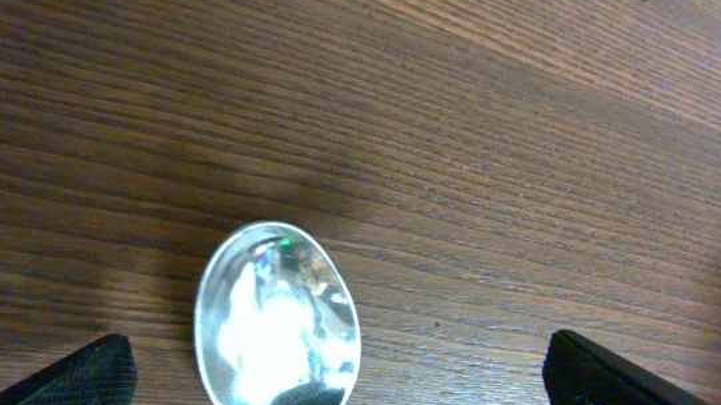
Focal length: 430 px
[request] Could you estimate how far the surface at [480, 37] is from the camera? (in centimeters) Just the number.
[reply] 14.3
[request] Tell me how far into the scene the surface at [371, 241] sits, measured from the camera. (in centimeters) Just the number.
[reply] 12.8
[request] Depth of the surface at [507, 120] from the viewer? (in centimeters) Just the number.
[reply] 14.5
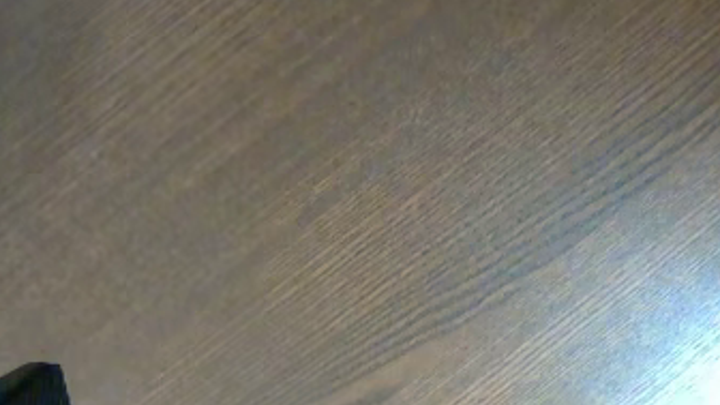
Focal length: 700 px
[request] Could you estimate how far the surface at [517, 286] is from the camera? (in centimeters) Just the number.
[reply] 32.5
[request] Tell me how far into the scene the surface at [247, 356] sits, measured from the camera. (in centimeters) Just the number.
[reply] 33.0
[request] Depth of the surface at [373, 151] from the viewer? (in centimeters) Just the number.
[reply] 32.6
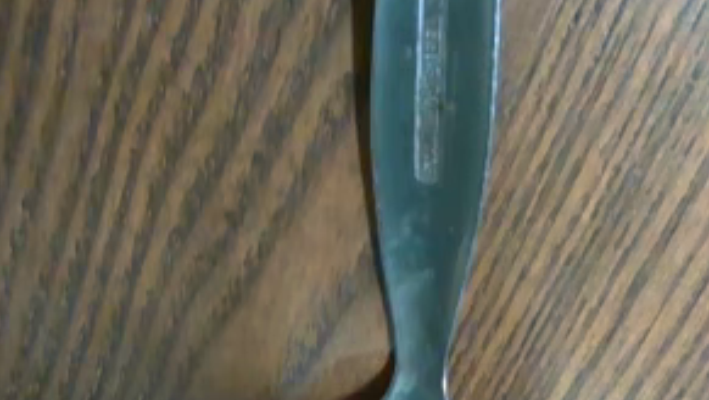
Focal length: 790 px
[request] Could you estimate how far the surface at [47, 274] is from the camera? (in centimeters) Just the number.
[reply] 8.6
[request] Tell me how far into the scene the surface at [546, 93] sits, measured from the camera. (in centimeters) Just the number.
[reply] 7.6
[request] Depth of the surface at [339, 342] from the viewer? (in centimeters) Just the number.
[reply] 8.7
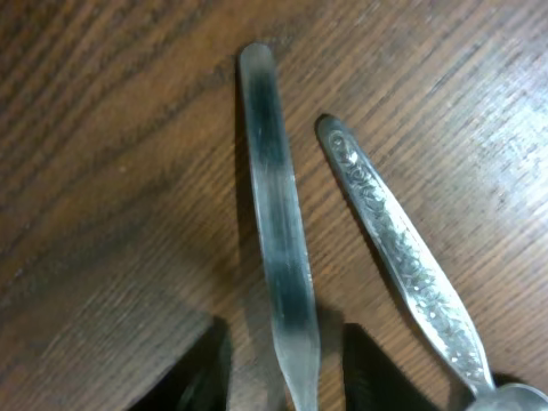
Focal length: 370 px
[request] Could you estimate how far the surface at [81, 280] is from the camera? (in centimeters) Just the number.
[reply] 8.9
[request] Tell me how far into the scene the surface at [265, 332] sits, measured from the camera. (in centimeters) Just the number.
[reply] 9.7
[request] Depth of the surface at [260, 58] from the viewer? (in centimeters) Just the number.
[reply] 7.1
